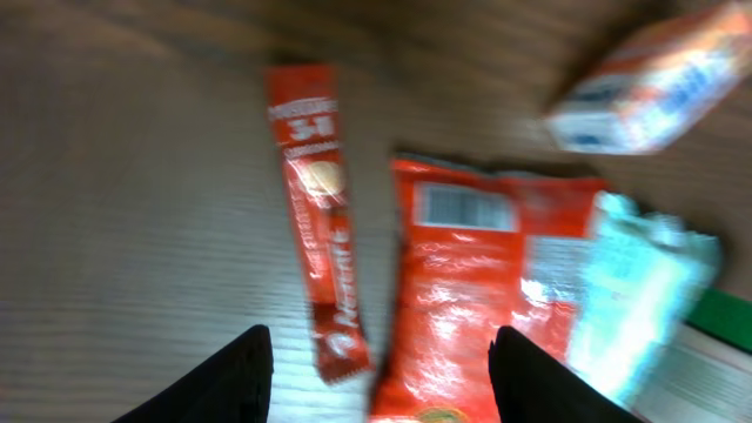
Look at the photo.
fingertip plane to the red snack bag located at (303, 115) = 0.11 m
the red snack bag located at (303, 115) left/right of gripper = left
